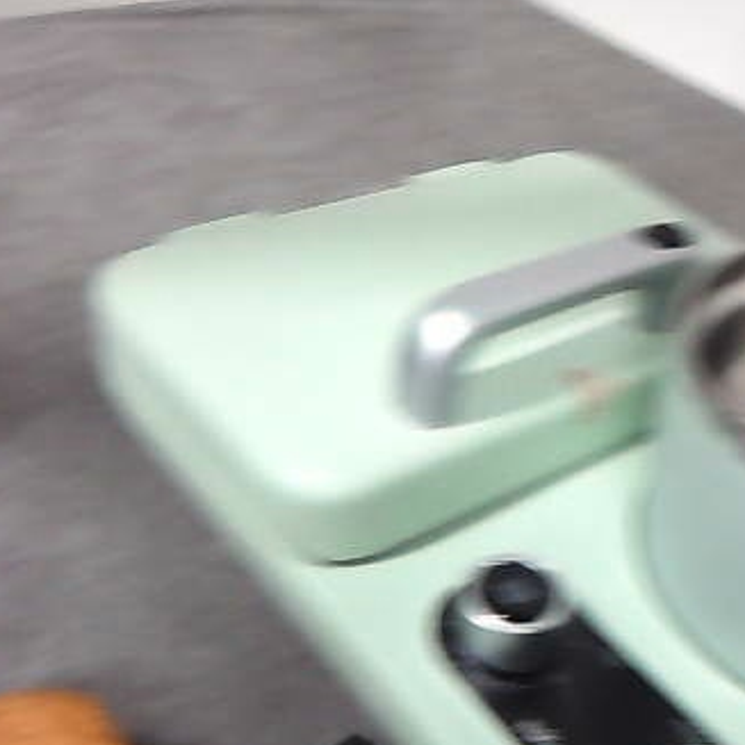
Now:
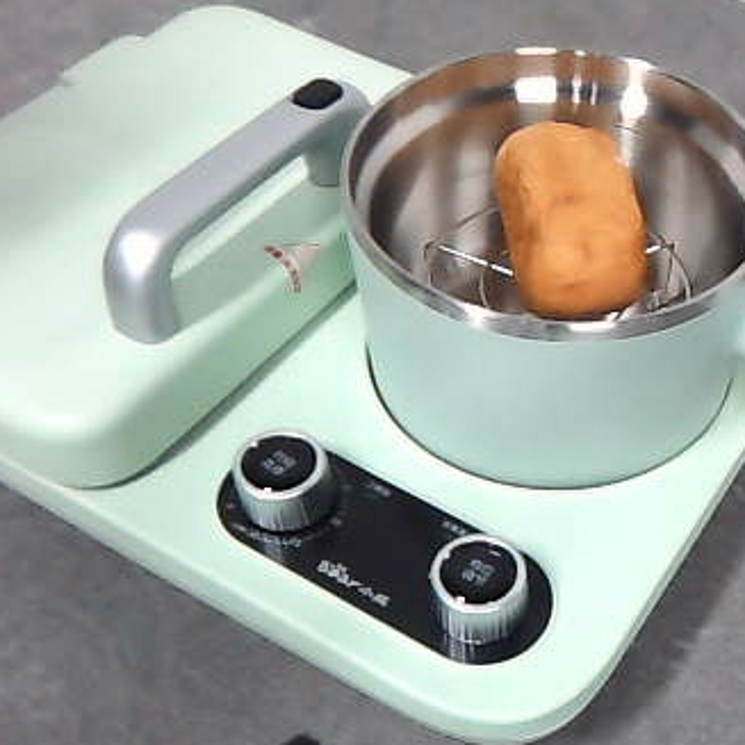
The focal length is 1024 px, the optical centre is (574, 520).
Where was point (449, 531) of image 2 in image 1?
[678, 733]
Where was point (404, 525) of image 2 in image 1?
[634, 708]
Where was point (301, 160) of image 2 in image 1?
[627, 297]
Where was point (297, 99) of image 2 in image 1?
[647, 232]
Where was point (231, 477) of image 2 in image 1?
[458, 592]
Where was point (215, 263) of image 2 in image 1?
[515, 369]
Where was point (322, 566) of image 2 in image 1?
[529, 725]
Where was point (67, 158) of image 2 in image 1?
[401, 240]
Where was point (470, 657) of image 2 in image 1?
out of view
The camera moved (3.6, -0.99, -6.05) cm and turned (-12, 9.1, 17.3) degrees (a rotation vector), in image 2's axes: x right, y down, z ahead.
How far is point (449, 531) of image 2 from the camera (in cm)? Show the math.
In image 1: (678, 733)
Lens distortion: small
With the camera's turn undone = (678, 733) rotated by (12, -9.1, -17.3) degrees = (542, 502)
Shift in x = 542 - 449 = 93 px
Pixels from centre = 542 - 574 = -32 px
Depth = (focal length × move right - pixels from centre × move ahead) / shift = (1024 × 3.6 - (-32) × (-6.05)) / 93 = (3686.4 - 193.6) / 93 = 3492.8 / 93 = 37.6 cm
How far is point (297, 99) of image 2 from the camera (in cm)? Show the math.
In image 1: (647, 232)
Lens distortion: small
With the camera's turn undone = (647, 232) rotated by (12, -9.1, -17.3) degrees = (353, -3)
Shift in y = -3 - 99 = -102 px
Pixels from centre = -3 - 520 = -523 px
Depth = (focal length × move down - pixels from centre × move ahead) / shift = (1024 × (-0.99) - (-523) × (-6.05)) / (-102) = (-1013.76 - 3164.15) / (-102) = -4177.91 / (-102) = 41.0 cm
